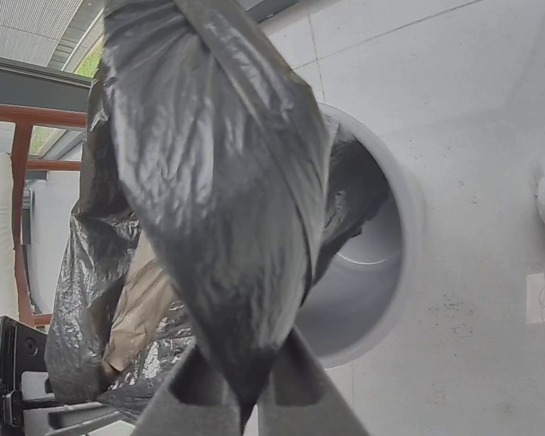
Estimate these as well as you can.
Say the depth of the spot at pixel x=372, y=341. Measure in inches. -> around 7.8 inches
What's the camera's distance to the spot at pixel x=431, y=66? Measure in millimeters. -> around 339 millimeters
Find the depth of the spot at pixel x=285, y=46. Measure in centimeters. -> around 46.9 centimeters
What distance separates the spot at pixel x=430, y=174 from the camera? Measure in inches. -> around 14.4 inches
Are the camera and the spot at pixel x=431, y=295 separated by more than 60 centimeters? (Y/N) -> N
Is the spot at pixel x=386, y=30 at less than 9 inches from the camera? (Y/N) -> N
